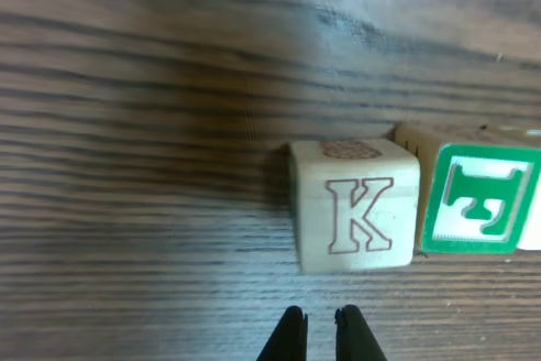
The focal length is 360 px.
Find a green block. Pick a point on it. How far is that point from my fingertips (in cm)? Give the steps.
Where the fingertips would meet: pixel (313, 325), depth ≈ 9.5 cm
Green block: pixel (485, 181), depth ≈ 9.0 cm
Forward = object depth - fingertip depth = 9.0 - 9.5 = -0.5 cm
Right of the fingertips ≈ 4.3 cm
Down from the fingertips ≈ -3.8 cm
Distance = √(forward² + right² + down²) = √((-0.5)² + 4.3² + (-3.8)²) = 5.8 cm
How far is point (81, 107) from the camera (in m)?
0.10
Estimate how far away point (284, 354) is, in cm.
6.7
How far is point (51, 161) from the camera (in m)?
0.10
